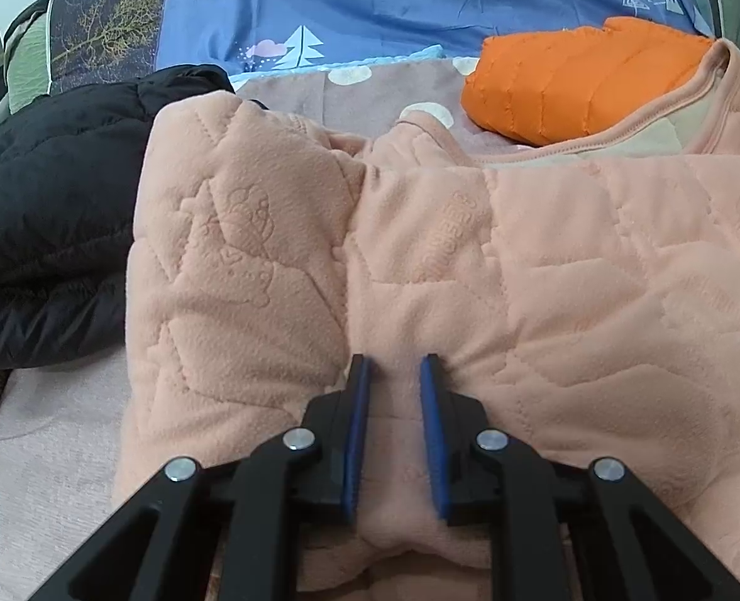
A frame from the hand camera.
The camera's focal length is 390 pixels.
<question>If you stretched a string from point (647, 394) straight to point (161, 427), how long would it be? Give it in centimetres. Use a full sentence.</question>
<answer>Point (647, 394) and point (161, 427) are 14.3 cm apart.</answer>
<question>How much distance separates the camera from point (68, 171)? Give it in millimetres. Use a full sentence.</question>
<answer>In camera coordinates, point (68, 171) has a depth of 122 mm.</answer>
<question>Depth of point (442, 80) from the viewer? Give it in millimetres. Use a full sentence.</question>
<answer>Point (442, 80) has a depth from the camera of 496 mm.</answer>
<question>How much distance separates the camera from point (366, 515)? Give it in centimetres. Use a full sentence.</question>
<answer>The camera is separated from point (366, 515) by 8.9 cm.</answer>
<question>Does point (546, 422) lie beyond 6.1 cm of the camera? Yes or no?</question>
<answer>yes</answer>
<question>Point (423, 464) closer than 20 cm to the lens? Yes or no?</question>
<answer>yes</answer>
